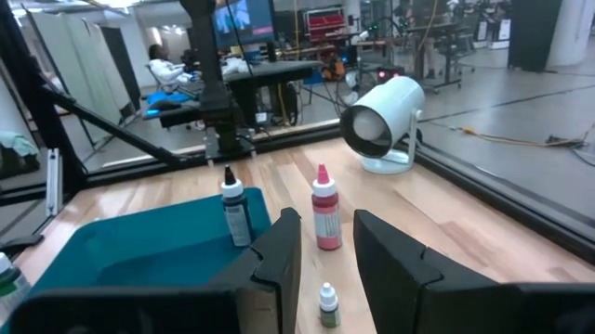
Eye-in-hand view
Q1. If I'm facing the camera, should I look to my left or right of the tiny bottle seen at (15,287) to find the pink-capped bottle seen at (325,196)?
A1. Left.

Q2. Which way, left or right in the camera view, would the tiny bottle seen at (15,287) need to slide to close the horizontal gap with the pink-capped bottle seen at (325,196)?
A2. Right.

